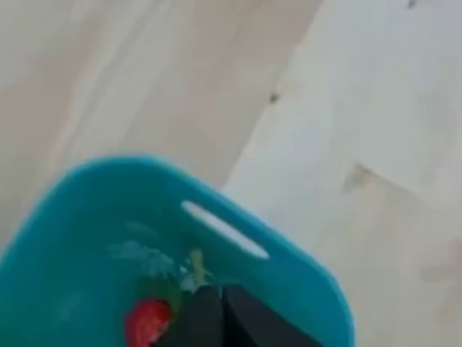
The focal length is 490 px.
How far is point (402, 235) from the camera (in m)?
0.216
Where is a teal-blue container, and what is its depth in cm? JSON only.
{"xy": [38, 329], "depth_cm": 18.6}
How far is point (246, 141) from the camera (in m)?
0.210
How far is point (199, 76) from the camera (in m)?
0.211
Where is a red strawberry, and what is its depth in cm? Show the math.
Pixel: (149, 317)
Edge pixels: (129, 346), (162, 300)
Size in the image = √((162 - 129)² + (346 - 300)²) = 57 px
True size ≈ 2.1 cm
Depth = focal length · true size / size in the image = 490 · 2.1 / 57 = 18.1 cm
